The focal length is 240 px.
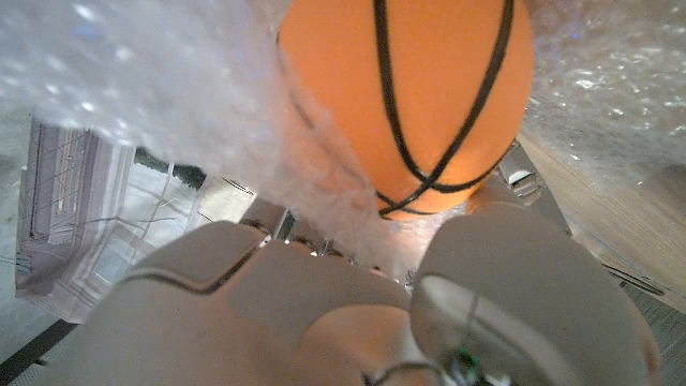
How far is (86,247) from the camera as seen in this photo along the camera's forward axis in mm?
630

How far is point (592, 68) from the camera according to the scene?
0.107 meters

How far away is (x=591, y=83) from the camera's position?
114 millimetres

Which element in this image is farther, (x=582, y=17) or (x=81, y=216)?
(x=81, y=216)

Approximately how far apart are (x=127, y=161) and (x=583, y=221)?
35.68 inches

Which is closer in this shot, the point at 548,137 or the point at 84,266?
the point at 548,137

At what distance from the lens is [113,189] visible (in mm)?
596

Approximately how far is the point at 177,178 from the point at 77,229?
307 millimetres

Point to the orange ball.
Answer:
[413, 91]

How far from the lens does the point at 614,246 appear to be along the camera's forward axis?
0.346 m

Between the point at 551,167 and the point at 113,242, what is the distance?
0.912 m

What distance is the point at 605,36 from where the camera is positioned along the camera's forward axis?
9.2cm

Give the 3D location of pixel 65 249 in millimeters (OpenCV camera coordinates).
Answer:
(-750, 118, 635)

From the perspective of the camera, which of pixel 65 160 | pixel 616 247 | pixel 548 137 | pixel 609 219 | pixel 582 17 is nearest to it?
pixel 582 17

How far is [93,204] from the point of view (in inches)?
23.83

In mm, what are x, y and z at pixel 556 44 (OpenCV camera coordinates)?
(94, -65, 107)

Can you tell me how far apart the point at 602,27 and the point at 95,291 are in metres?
0.964

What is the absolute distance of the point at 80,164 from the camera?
1.866 feet
